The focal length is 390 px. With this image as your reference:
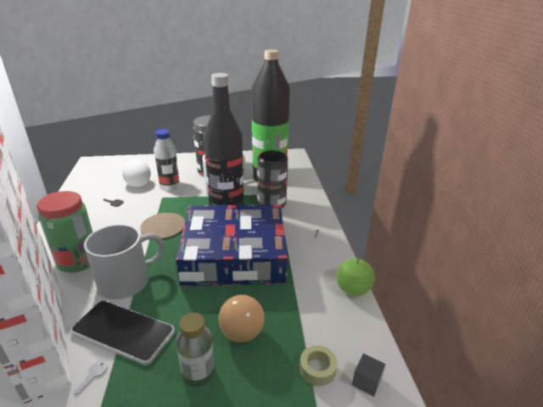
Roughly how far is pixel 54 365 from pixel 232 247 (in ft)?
0.99

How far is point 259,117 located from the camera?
2.954 feet

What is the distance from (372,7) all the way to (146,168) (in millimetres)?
1591

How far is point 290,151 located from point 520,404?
2.580 feet

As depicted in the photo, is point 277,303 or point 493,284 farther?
point 493,284

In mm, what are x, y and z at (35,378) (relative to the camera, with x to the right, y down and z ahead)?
(-293, 217, 488)

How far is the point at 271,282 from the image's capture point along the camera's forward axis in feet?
2.24

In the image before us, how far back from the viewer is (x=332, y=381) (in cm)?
53.1

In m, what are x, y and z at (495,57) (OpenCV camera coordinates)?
(0.404, -0.263, 0.708)

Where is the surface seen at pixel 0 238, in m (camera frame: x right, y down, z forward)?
(-0.267, 0.035, 0.387)

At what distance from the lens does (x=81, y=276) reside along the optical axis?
0.70 meters

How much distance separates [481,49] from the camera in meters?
0.75

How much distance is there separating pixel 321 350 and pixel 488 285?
414 mm

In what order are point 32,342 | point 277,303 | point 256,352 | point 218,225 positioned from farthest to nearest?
point 218,225 > point 277,303 > point 256,352 > point 32,342

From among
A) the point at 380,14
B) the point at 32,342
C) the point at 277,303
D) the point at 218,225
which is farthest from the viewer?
the point at 380,14

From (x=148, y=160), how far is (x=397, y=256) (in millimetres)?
771

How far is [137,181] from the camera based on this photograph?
93.2 cm

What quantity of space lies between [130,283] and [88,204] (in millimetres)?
337

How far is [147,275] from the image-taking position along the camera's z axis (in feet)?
2.24

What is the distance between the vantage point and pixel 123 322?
0.60 m

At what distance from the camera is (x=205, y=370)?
1.675 ft

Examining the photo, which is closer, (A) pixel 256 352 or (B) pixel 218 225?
(A) pixel 256 352
